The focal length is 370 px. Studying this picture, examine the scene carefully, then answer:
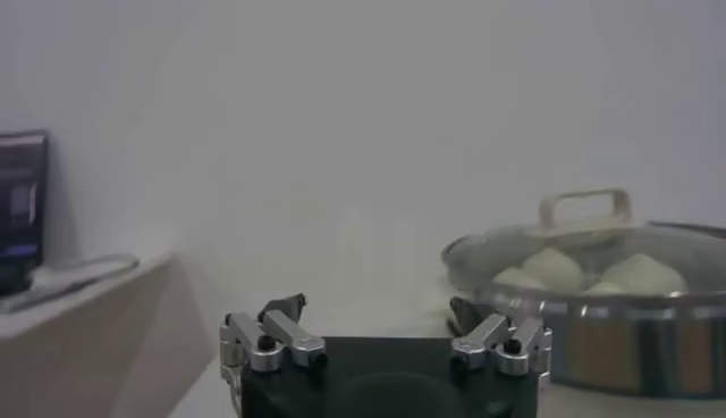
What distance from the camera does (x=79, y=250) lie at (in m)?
0.72

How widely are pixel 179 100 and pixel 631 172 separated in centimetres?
83.2

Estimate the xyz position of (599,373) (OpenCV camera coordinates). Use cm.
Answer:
(16.9, 11.7, 26.6)

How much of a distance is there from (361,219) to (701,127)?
0.61 meters

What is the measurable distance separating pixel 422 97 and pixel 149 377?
2.526 ft

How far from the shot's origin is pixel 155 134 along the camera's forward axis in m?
0.70

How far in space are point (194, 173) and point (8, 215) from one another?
0.34m

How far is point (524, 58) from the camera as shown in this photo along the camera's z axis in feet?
2.14

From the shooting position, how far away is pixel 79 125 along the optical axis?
0.70m

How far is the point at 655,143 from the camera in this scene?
642 millimetres

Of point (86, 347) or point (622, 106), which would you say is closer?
point (622, 106)

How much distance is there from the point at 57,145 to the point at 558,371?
34.92 inches

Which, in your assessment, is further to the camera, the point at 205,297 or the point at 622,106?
the point at 205,297

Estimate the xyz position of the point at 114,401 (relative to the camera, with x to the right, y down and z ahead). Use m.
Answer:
(-0.512, 0.389, 0.754)

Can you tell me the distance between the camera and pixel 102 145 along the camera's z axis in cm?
70.7

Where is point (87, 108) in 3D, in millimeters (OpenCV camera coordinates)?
(-527, -194, 703)

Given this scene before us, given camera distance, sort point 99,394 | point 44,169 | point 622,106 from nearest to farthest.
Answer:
point 622,106
point 44,169
point 99,394

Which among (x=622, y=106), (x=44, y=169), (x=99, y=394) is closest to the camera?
(x=622, y=106)

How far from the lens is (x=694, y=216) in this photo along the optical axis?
65.3 centimetres

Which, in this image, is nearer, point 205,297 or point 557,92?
point 557,92

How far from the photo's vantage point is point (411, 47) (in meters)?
0.68

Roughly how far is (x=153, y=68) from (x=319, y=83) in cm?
31.5

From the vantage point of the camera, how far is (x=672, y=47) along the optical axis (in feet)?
2.03
